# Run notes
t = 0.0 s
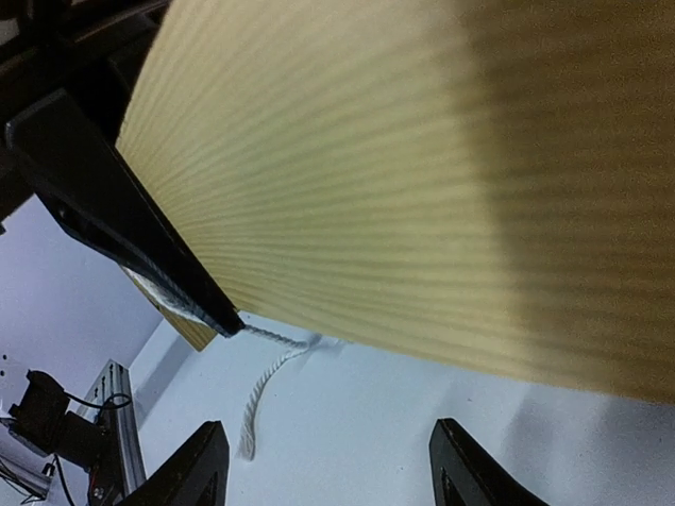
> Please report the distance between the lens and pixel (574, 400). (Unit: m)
0.127
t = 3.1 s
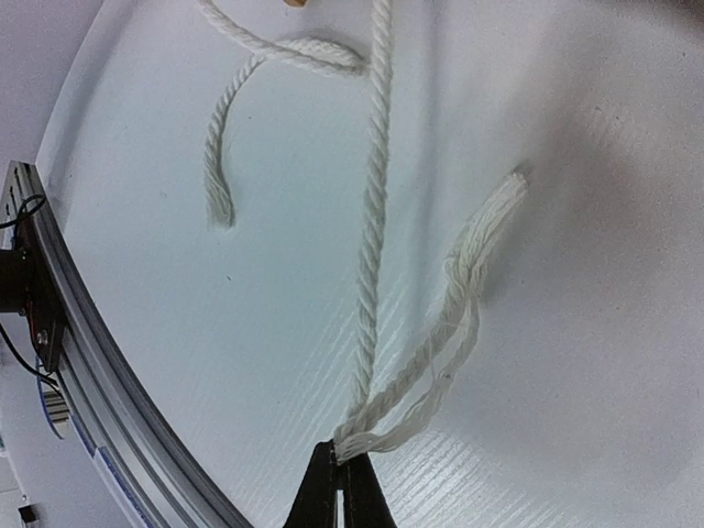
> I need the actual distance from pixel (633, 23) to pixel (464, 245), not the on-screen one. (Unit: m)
0.110
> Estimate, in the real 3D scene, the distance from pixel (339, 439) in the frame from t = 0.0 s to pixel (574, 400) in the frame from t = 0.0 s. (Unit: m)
0.131
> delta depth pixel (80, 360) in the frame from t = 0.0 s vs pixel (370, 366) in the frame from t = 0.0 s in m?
0.276
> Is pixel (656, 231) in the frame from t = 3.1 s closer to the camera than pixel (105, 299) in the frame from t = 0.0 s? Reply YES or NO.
YES
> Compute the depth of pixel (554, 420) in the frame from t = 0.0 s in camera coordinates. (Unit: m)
0.128
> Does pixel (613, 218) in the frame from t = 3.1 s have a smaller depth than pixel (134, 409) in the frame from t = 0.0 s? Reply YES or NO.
YES
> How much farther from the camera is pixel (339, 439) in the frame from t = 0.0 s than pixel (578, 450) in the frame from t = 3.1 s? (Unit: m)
0.098
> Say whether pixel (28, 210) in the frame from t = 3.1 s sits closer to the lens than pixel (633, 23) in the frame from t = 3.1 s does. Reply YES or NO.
NO
